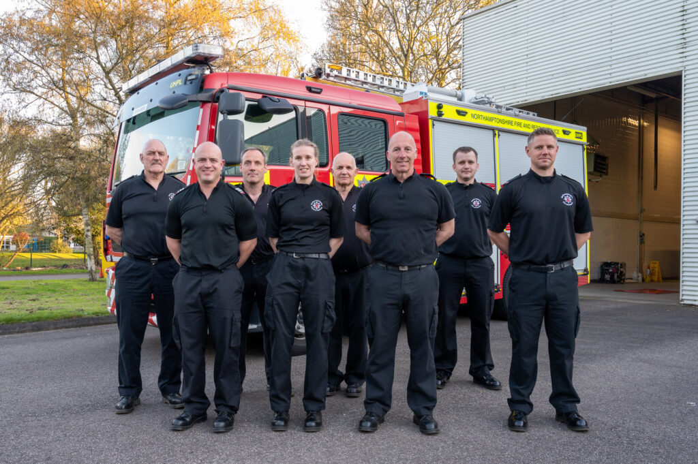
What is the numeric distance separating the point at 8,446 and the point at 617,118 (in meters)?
18.9

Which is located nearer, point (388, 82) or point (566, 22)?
point (388, 82)

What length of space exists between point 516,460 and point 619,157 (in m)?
17.5

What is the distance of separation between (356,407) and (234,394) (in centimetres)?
97

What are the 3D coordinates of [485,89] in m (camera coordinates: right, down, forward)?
(3.51, -3.66, 14.44)

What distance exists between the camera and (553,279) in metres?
3.90

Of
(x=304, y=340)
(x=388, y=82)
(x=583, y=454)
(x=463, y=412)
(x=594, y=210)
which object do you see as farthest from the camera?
(x=594, y=210)

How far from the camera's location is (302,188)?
404cm

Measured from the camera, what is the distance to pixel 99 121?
48.6 ft

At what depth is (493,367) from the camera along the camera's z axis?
5.16 m

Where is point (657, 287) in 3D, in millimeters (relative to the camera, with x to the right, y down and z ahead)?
(8684, 1574, 15805)

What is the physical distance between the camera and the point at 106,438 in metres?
3.62

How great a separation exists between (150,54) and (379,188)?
1340 centimetres

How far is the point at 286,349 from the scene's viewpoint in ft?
12.9

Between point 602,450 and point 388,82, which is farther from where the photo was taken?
point 388,82

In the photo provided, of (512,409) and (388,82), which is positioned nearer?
(512,409)

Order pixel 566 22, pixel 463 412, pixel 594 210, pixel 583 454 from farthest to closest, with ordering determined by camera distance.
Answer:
pixel 594 210 > pixel 566 22 > pixel 463 412 > pixel 583 454

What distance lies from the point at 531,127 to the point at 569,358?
5.10 meters

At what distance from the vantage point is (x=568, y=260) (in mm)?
3957

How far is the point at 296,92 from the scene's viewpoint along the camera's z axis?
569 centimetres

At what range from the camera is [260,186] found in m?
4.65

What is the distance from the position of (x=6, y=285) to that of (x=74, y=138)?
412 cm

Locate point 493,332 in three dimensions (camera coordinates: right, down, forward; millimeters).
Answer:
(1934, 1347, 7496)
